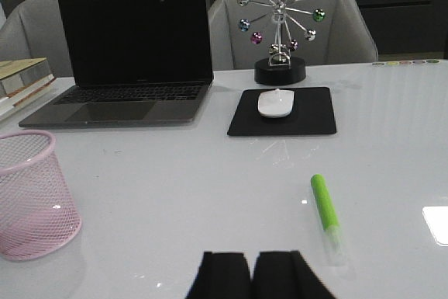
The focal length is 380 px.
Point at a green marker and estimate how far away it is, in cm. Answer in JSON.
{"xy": [322, 199], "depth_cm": 40.4}
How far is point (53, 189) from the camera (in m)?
0.368
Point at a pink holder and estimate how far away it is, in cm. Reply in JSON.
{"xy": [40, 220], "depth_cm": 36.3}
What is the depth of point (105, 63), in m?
0.804
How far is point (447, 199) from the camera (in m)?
0.406
